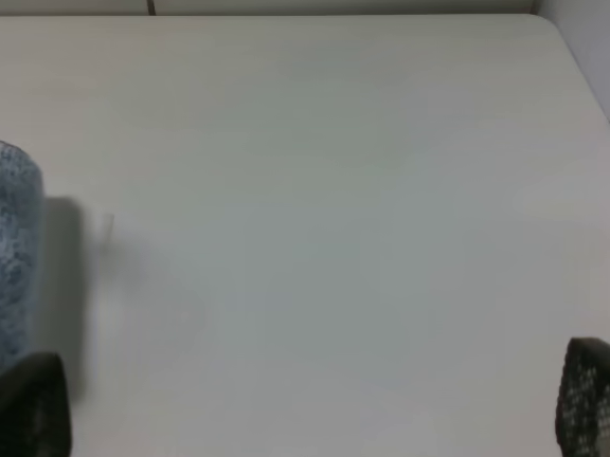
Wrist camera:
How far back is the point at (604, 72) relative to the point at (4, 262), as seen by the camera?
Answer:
220 millimeters
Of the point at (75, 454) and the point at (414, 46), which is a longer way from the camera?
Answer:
The point at (414, 46)
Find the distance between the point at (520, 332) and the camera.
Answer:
424 millimeters
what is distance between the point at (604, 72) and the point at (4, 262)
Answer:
519 millimeters
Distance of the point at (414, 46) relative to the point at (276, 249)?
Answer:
291 millimeters
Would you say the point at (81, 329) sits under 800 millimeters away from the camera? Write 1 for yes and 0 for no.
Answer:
1
